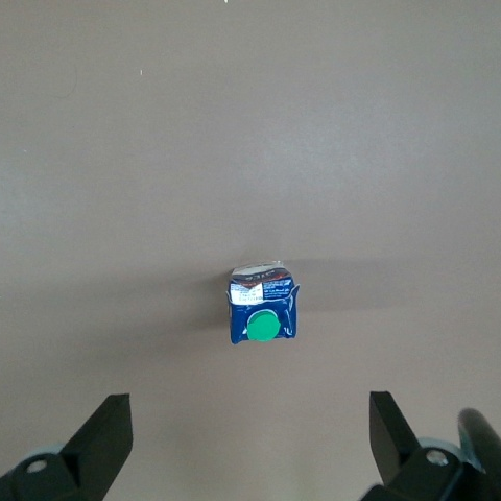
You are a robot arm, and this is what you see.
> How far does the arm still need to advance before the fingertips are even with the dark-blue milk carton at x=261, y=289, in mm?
250
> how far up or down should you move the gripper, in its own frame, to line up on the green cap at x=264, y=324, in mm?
down 42
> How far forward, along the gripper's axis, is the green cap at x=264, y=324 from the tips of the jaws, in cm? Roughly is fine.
25
